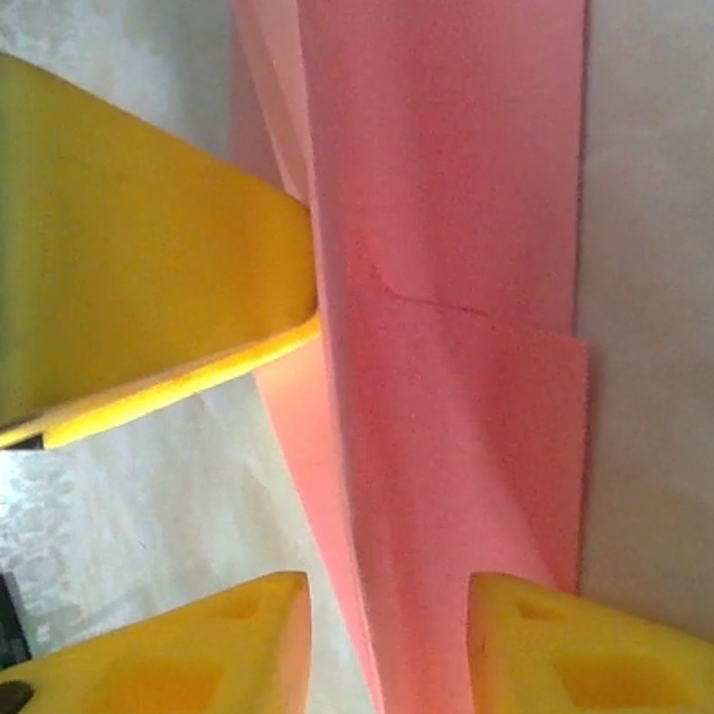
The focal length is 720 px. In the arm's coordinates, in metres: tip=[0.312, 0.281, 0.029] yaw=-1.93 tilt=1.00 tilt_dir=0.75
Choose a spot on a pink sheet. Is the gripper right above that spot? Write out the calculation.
Pink sheet: pixel (408, 20)
Going straight down, the gripper lands at: (479, 579)
Error right in the picture ≈ -0.011 m
Error up in the picture ≈ 0.079 m
Picture right, in the arm's axes = (cos(yaw), sin(yaw)) = (cos(-1.93), sin(-1.93)) = (-0.352, -0.936)
Picture up, in the arm's axes = (-sin(yaw), cos(yaw)) = (0.936, -0.352)
Move = error right * picture right + error up * picture up = -0.011 * (-0.352, -0.936) + 0.079 * (0.936, -0.352) = (0.078, -0.018) m
Target = tip + move = (0.312, 0.281) + (0.078, -0.018) = (0.390, 0.263) m
Distance to move = sqrt(0.078^2 + (-0.018)^2) = 0.080 m
Lined up (within 0.02 m)? 0.080 >= 0.02, so no
